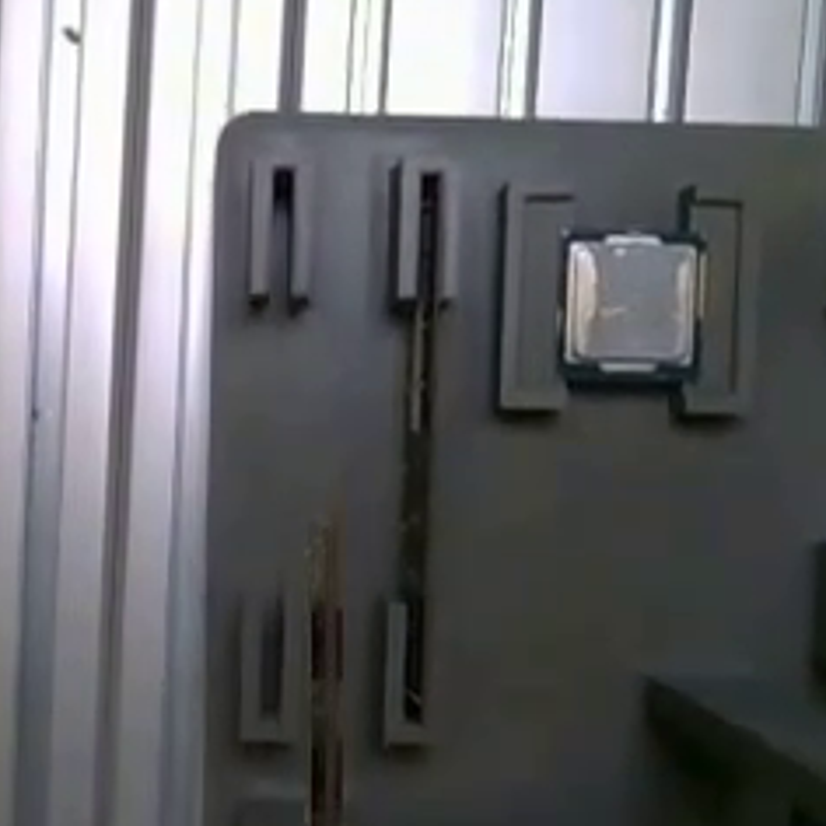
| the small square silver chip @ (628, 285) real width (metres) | 0.03 |
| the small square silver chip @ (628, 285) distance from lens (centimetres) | 34 |
